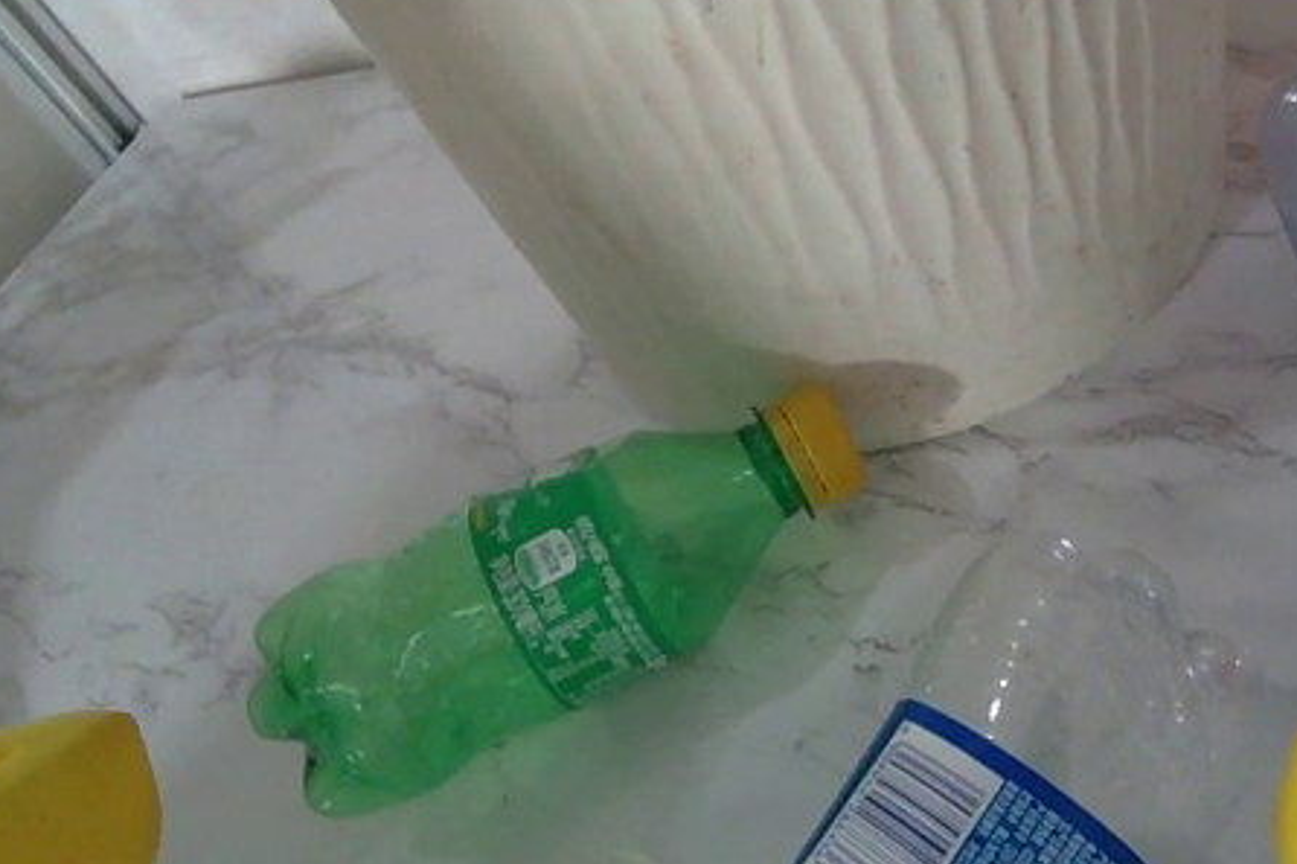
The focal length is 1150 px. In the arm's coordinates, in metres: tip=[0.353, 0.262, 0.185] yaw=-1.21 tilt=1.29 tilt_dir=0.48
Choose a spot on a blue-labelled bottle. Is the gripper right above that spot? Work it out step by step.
Blue-labelled bottle: pixel (969, 839)
Where the gripper would land: below the picture
Gap right in the picture ≈ 0.002 m
Gap up in the picture ≈ 0.041 m
Picture right, in the arm's axes = (cos(yaw), sin(yaw)) = (cos(-1.21), sin(-1.21)) = (0.353, -0.936)
Picture up, in the arm's axes = (-sin(yaw), cos(yaw)) = (0.936, 0.353)
Move = gap right * picture right + gap up * picture up = 0.002 * (0.353, -0.936) + 0.041 * (0.936, 0.353) = (0.039, 0.013) m
Goal = tip + move = (0.353, 0.262) + (0.039, 0.013) = (0.392, 0.275) m
Length of the move = sqrt(0.039^2 + 0.013^2) = 0.041 m
Lined up (within 0.02 m)? 0.041 >= 0.02, so no
